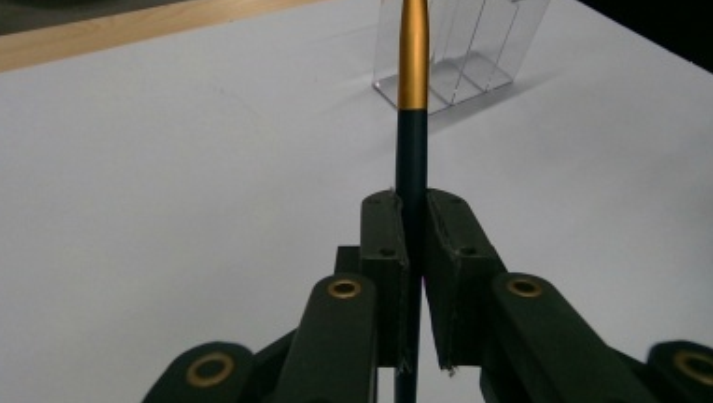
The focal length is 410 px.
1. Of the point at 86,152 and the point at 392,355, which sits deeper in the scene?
The point at 86,152
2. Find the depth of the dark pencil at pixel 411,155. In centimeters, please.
~9 cm
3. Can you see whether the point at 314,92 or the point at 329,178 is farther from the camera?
The point at 314,92
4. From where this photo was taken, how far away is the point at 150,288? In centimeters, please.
~22 cm
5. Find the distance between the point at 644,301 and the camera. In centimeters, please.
~24 cm
